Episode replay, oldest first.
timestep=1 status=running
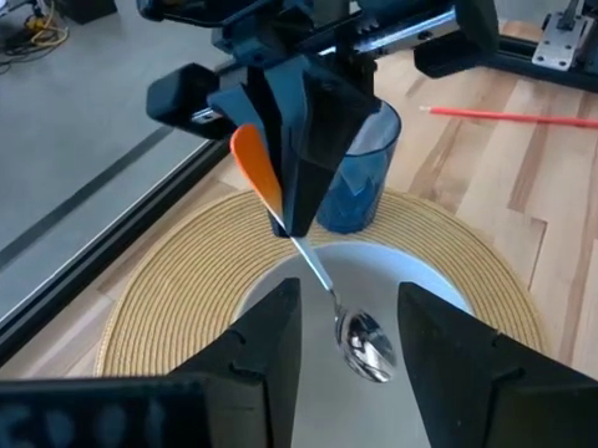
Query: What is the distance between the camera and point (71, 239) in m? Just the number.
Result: 1.62
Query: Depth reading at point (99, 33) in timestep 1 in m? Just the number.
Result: 2.77
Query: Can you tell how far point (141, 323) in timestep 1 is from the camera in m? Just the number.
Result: 0.36
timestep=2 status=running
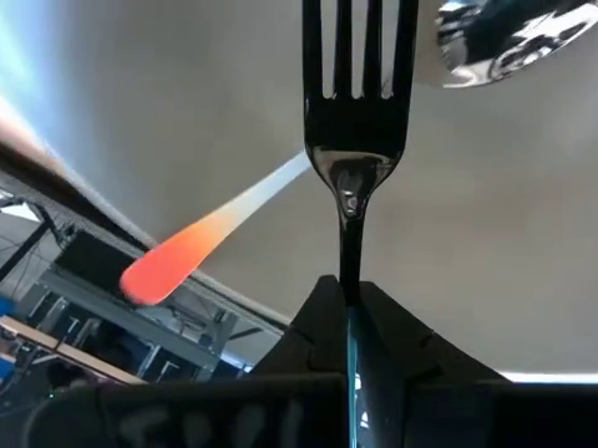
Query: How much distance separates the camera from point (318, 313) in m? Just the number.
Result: 0.08
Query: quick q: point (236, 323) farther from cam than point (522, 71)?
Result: yes
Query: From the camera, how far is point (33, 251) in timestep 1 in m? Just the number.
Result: 1.60
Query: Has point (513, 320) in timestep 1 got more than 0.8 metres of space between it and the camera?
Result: no
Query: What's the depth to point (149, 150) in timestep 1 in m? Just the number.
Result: 1.95
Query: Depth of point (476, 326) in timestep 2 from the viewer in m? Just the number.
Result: 0.12
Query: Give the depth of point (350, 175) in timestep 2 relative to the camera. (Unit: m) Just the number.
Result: 0.10
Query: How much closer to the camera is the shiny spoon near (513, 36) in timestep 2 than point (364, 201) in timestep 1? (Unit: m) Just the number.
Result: 0.28
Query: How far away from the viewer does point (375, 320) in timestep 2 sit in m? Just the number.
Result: 0.08
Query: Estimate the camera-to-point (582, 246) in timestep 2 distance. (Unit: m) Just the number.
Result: 0.11
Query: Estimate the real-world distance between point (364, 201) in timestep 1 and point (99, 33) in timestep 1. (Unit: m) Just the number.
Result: 3.06
